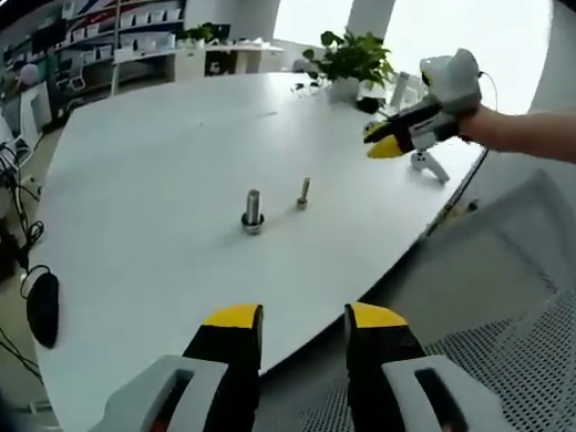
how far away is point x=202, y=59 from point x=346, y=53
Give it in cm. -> 249 cm
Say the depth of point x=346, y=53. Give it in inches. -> 32 in
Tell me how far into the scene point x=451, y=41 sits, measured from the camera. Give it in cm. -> 168 cm
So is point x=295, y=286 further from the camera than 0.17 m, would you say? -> Yes
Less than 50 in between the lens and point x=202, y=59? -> No
